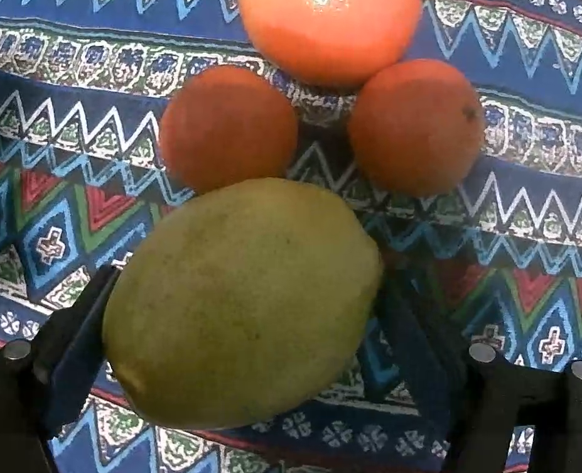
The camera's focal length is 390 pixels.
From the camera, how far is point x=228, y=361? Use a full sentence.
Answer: In this image, the depth of point x=228, y=361 is roughly 0.083 m.
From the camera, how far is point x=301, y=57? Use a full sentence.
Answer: In this image, the depth of point x=301, y=57 is roughly 0.116 m.
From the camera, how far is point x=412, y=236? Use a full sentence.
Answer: In this image, the depth of point x=412, y=236 is roughly 0.143 m.
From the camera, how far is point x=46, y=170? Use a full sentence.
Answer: In this image, the depth of point x=46, y=170 is roughly 0.144 m.
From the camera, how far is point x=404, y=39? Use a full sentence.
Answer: In this image, the depth of point x=404, y=39 is roughly 0.114 m.
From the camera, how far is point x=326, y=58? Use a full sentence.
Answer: In this image, the depth of point x=326, y=58 is roughly 0.114 m.
